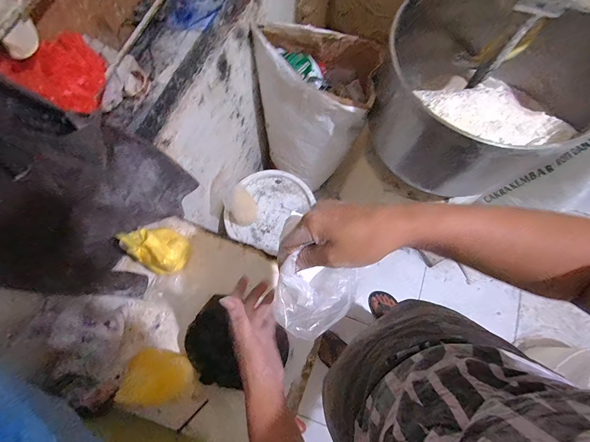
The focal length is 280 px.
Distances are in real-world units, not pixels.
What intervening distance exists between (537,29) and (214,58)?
30.05 inches

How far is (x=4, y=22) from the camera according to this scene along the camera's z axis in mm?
339

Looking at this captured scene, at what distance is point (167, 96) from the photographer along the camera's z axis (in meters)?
0.56

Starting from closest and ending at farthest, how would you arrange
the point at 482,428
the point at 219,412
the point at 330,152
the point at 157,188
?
1. the point at 482,428
2. the point at 219,412
3. the point at 157,188
4. the point at 330,152

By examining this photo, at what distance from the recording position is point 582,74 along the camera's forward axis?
2.192 feet

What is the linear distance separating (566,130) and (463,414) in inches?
26.35

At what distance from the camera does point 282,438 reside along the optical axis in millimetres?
301

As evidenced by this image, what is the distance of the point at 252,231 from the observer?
915 millimetres

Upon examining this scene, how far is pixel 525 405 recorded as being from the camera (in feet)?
0.66

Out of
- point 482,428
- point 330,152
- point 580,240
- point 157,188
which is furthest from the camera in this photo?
point 330,152

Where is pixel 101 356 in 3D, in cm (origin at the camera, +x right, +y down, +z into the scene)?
(-32.9, 23.0, 47.4)

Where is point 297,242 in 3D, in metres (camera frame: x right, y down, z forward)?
(0.002, 0.019, 0.256)

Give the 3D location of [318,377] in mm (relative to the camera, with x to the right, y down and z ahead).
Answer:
(88, 599, 1072)

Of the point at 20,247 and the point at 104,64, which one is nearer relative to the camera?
the point at 20,247

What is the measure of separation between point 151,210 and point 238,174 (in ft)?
1.52

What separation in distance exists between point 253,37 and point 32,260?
0.71m

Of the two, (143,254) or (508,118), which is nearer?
(143,254)

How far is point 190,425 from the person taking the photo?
455mm

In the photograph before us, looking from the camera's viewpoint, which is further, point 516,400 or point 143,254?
point 143,254

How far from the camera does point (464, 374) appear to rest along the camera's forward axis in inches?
11.39

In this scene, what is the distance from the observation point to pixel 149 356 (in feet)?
1.47

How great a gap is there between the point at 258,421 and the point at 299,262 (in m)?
0.18

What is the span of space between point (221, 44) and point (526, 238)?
70.6cm
